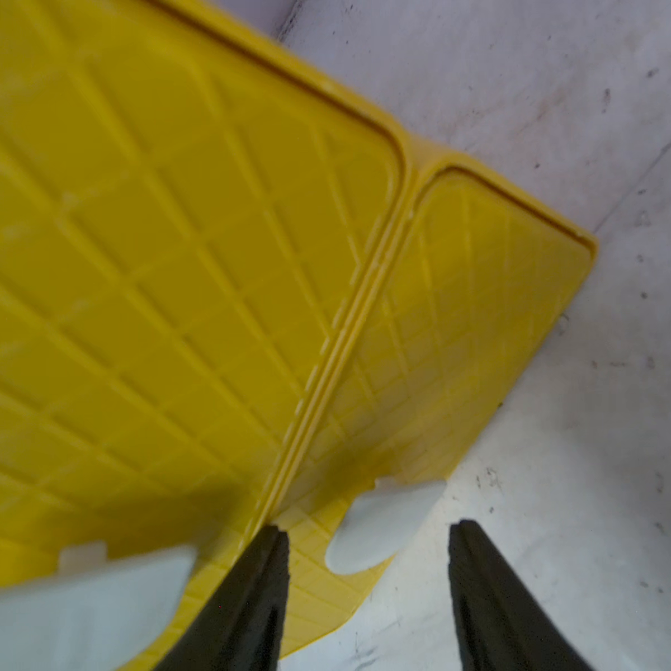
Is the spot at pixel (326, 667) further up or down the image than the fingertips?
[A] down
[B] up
A
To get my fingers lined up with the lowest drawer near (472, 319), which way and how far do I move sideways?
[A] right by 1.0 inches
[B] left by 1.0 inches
A
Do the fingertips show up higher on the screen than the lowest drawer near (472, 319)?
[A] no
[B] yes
A
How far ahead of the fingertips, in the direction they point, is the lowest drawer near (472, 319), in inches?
0.8 inches
